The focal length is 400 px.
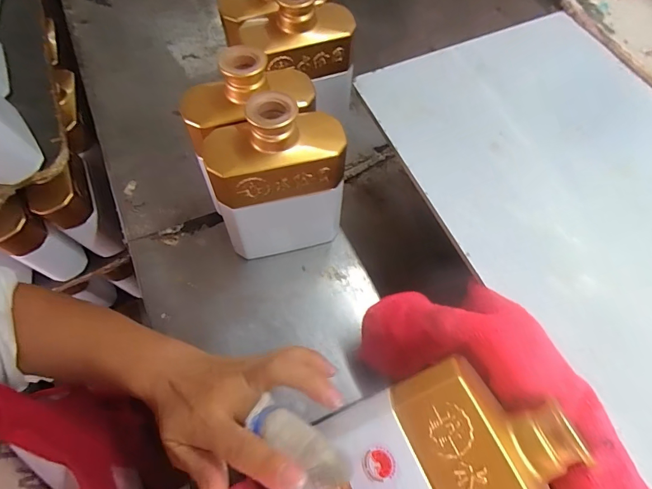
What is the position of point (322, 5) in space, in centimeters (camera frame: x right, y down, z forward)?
(-0.3, -23.5, 39.0)

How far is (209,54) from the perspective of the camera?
1.791ft

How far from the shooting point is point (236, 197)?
0.321 m

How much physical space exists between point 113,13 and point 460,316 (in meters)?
0.662

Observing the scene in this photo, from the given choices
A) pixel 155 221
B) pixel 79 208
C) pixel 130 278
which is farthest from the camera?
pixel 130 278

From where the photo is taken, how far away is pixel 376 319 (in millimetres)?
318

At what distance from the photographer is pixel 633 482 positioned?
197 millimetres

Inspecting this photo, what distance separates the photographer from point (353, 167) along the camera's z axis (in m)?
0.466

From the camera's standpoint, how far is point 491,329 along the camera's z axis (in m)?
0.237

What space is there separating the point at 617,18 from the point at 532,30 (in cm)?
7.9

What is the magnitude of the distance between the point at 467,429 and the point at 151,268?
0.330 metres

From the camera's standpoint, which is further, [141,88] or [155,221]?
[141,88]

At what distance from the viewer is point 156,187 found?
1.476ft

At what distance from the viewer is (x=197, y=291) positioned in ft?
1.283

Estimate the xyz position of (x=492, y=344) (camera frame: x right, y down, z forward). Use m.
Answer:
(0.099, 0.060, 0.236)

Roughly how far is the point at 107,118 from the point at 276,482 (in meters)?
0.491

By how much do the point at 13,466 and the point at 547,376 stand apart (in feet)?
1.084

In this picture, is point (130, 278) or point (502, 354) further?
point (130, 278)

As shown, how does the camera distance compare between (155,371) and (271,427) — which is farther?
(155,371)

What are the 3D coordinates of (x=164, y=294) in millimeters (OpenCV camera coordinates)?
(-159, 49, 390)

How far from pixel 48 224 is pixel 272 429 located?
1.441ft

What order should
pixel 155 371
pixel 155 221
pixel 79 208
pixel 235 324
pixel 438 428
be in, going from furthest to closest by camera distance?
pixel 79 208
pixel 155 221
pixel 235 324
pixel 155 371
pixel 438 428

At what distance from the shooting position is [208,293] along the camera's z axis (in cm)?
39.0
